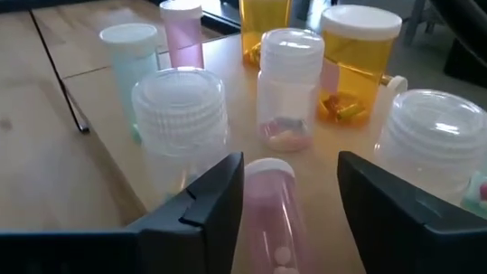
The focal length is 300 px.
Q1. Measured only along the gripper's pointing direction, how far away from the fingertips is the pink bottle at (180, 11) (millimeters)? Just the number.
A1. 103

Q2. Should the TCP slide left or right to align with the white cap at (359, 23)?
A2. right

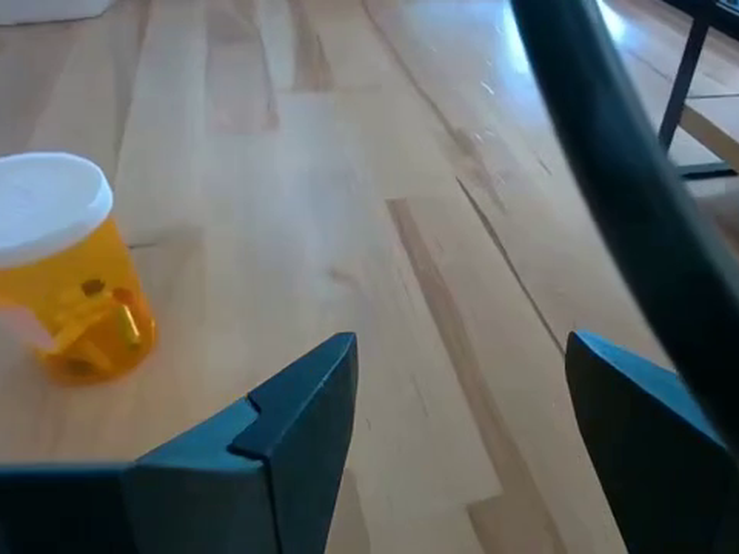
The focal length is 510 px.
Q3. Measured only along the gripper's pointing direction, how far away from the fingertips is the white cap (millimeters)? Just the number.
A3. 42

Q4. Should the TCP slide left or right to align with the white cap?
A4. left

